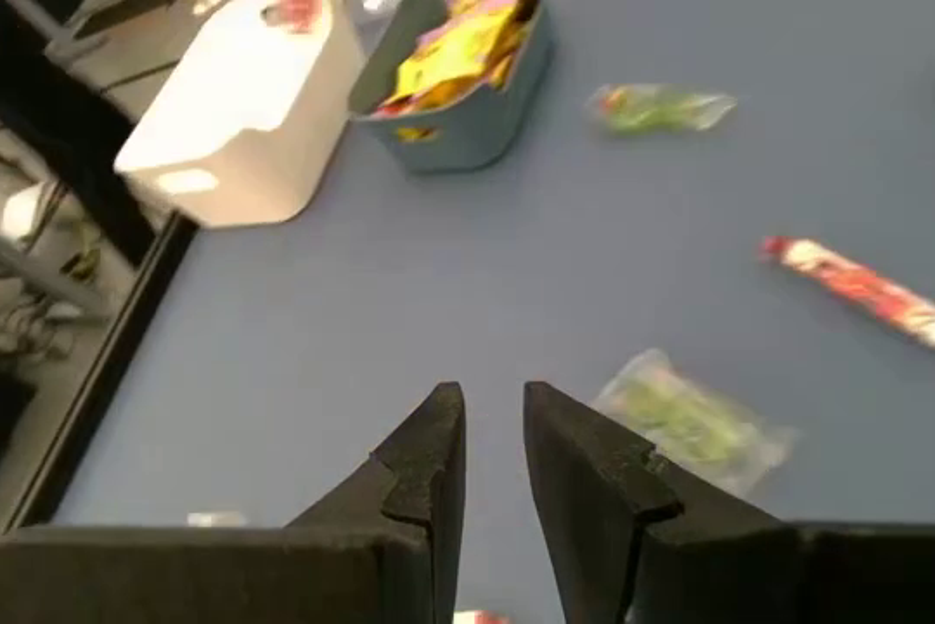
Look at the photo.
gripper advance to level with the red-wrapped sweet @ (908, 311) (centimetres): 9.6
gripper lateral delta to the red-wrapped sweet @ (908, 311) (centimetres): 16.2 to the right
